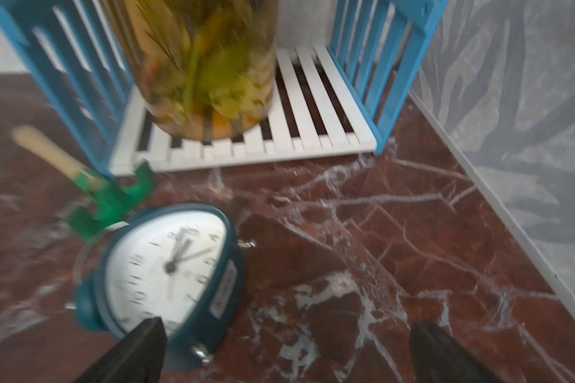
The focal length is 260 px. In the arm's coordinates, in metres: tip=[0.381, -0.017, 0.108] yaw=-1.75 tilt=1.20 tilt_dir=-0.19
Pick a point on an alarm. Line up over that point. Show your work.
Alarm: at (164, 272)
Going straight down, the gripper lands at: (281, 375)
Offset right in the picture: about -0.078 m
Offset up in the picture: about 0.045 m
Picture right, in the arm's axes = (cos(yaw), sin(yaw)) = (cos(-1.75), sin(-1.75)) = (-0.178, -0.984)
Picture up, in the arm's axes = (-sin(yaw), cos(yaw)) = (0.984, -0.178)
Move = offset right * picture right + offset up * picture up = -0.078 * (-0.178, -0.984) + 0.045 * (0.984, -0.178) = (0.058, 0.069) m
New position = tip + move = (0.381, -0.017) + (0.058, 0.069) = (0.439, 0.052) m
Length of the move = sqrt(0.058^2 + 0.069^2) = 0.090 m
Already lined up (within 0.02 m)? 0.090 >= 0.02, so no
